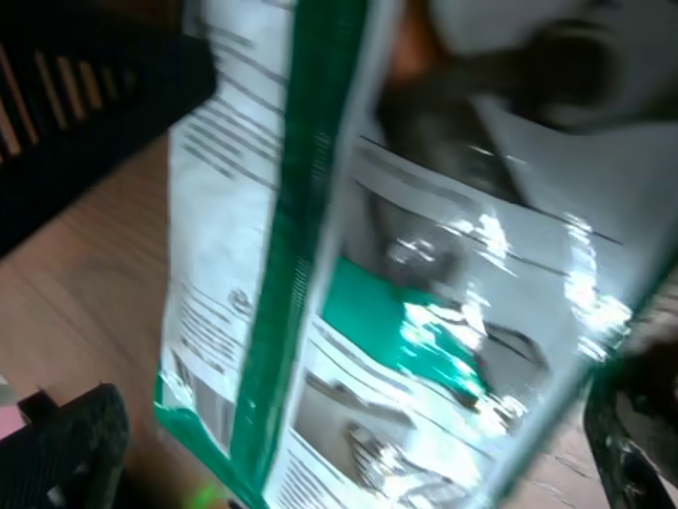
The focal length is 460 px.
Say the depth of pixel (355,43). 9.9 cm
Say the depth of pixel (321,116). 11.1 cm
Say the depth of pixel (500,167). 9.0 cm
Say the depth of pixel (384,99). 9.9 cm
Say the depth of pixel (452,177). 9.6 cm
Say the depth of pixel (331,352). 13.8 cm
how far pixel (331,352) from pixel (384,99) 7.5 cm
Estimate, in the real 3D scene, the distance from pixel (355,43) to pixel (68,221). 21.2 cm
